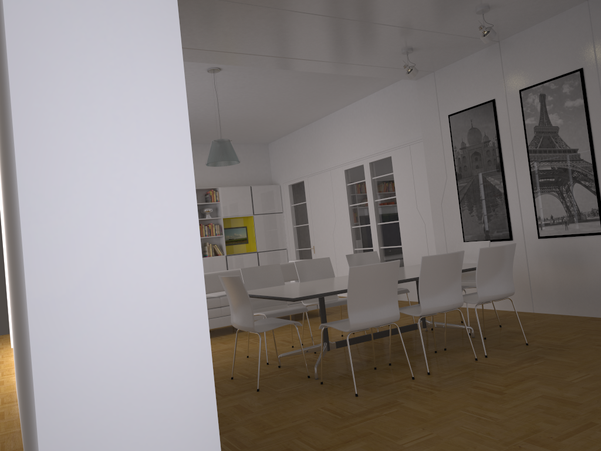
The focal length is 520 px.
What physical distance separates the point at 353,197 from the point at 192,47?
479 cm

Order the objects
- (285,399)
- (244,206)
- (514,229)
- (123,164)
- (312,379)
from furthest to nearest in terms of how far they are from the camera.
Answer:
(244,206) → (514,229) → (312,379) → (285,399) → (123,164)

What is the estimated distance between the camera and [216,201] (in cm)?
1119

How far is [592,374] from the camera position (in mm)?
3652

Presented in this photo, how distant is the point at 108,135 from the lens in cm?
124

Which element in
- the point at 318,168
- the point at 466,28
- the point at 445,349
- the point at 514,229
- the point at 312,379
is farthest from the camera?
the point at 318,168

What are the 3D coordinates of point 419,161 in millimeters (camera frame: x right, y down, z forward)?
(1821, -818, 7973)

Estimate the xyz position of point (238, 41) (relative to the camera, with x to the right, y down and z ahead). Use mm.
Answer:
(-657, -1838, 5524)

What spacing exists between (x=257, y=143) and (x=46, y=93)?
36.1 ft

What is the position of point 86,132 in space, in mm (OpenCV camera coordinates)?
(-500, -192, 1217)

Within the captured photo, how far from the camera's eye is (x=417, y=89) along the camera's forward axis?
302 inches

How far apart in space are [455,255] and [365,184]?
4.98m

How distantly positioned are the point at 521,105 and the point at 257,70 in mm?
3381

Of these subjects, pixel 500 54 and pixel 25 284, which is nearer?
pixel 25 284

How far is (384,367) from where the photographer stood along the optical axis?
4.44m

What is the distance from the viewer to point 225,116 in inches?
366

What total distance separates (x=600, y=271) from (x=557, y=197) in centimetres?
91

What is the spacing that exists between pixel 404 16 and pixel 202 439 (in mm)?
4975

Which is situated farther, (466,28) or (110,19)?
(466,28)

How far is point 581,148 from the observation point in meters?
5.58

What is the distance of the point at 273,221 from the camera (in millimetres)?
11733

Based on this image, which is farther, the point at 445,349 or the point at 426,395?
the point at 445,349

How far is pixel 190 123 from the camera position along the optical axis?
950cm
